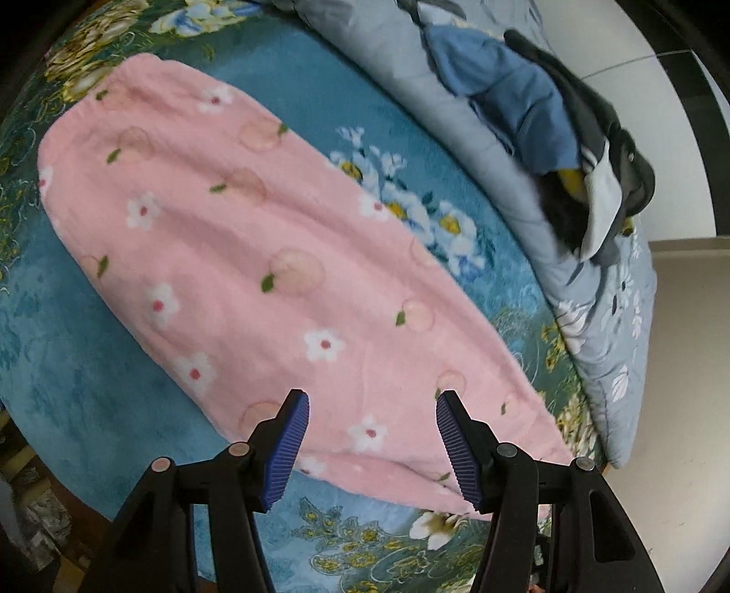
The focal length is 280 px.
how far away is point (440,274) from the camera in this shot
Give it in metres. 0.276 metres
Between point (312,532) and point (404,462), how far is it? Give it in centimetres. 14.0 centimetres
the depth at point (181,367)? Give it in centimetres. 18.3 centimetres
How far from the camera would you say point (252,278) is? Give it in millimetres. 206 millimetres
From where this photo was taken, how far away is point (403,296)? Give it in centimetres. 26.4 centimetres
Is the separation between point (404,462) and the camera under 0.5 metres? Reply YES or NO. YES
